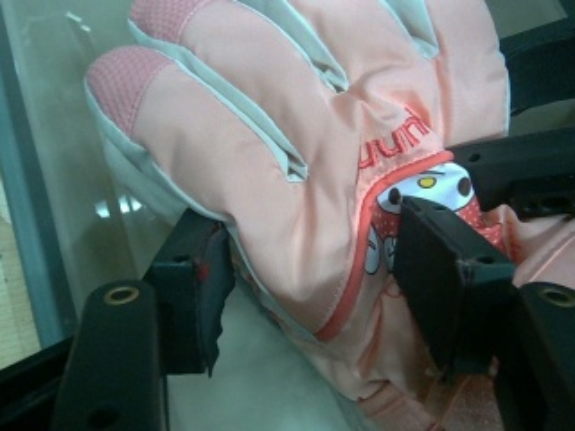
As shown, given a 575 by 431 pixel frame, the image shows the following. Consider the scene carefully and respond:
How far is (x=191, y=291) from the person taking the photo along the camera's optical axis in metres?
0.07

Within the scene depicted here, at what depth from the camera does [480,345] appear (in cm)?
7.0

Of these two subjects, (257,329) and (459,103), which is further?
(257,329)

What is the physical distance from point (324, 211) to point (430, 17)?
5.5cm

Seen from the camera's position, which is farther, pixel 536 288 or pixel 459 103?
pixel 459 103

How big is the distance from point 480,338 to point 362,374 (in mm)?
42

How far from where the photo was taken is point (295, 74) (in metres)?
0.09

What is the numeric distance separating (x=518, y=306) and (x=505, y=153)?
3.9 cm

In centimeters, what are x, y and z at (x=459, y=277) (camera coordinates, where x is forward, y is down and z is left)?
(6.7, 1.1, -2.9)

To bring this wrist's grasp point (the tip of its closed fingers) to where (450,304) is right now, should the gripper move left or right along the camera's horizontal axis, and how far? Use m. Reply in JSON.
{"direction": "right", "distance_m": 0.022}

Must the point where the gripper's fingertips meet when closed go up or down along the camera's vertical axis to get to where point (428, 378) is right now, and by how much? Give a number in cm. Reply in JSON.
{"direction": "down", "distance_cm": 2.9}

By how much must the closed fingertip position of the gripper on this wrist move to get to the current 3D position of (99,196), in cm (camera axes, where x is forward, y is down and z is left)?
(5.1, -1.6, 8.8)

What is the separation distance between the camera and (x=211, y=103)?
85 millimetres

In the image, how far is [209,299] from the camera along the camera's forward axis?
0.08m

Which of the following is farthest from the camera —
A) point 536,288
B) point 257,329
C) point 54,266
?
point 257,329

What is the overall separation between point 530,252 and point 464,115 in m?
0.04

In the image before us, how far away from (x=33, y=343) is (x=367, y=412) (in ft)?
0.43

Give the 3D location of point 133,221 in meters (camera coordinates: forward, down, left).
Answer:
(0.166, 0.003, 0.066)

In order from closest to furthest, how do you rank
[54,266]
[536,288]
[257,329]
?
[536,288] → [54,266] → [257,329]

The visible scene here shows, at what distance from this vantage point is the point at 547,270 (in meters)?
0.09

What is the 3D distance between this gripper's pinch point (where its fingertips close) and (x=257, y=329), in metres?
0.07

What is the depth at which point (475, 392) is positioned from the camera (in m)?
0.08

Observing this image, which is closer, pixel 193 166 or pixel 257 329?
pixel 193 166

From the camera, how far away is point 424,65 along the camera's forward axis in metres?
0.10

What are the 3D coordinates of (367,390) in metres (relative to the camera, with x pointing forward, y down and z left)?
(0.104, 0.047, -0.021)

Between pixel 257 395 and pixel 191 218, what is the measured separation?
10.7 centimetres

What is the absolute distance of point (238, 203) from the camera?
8.1cm
